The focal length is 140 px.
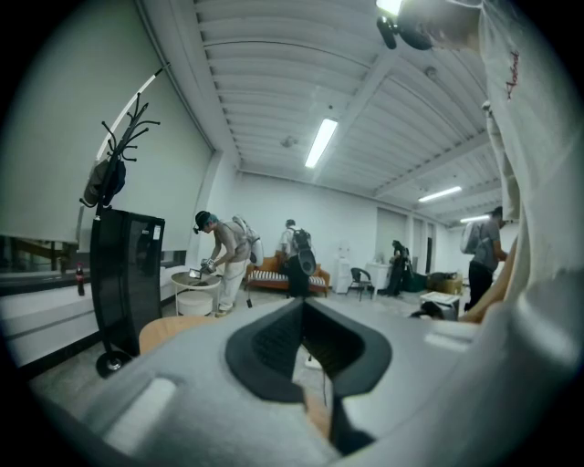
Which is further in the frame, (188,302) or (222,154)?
(222,154)

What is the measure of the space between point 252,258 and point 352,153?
2.61m

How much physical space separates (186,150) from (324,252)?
345.7cm

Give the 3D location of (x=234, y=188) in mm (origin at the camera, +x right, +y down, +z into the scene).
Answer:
(-1596, -1074, 3238)

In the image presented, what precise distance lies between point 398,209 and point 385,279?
2.41 meters

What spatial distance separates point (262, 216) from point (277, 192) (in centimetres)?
72.4

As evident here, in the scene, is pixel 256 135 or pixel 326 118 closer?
pixel 326 118

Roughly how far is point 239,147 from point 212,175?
3.138 ft

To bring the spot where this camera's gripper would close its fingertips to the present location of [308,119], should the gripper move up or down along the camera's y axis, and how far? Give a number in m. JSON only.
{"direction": "up", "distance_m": 1.763}

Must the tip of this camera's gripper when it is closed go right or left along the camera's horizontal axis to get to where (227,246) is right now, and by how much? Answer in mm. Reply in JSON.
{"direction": "left", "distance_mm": 806}

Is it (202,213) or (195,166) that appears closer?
(202,213)

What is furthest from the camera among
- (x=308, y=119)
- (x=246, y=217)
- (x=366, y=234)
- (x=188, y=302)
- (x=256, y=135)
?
(x=366, y=234)

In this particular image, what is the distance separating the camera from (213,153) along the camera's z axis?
2.25 m

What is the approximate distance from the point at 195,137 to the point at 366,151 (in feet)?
9.68

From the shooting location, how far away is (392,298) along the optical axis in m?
2.75

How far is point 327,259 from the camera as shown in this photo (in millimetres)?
3418

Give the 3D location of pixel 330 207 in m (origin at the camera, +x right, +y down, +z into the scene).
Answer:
(0.899, -0.614, 3.575)

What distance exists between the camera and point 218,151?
2270 mm

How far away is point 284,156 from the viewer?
284.1 cm

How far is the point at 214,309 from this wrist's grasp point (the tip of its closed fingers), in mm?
2011

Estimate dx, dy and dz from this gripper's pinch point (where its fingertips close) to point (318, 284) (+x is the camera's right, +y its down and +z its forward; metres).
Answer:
(0.420, 1.040, 2.568)

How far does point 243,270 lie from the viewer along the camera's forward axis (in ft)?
5.54

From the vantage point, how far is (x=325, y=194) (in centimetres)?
358.9

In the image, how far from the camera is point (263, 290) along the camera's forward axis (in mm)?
2624

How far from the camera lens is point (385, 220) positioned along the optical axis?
3.89 m

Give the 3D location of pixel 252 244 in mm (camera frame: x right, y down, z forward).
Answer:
(-619, 200, 1851)

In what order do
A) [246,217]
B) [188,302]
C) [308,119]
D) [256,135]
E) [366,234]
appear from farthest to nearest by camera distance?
[366,234] → [246,217] → [256,135] → [308,119] → [188,302]
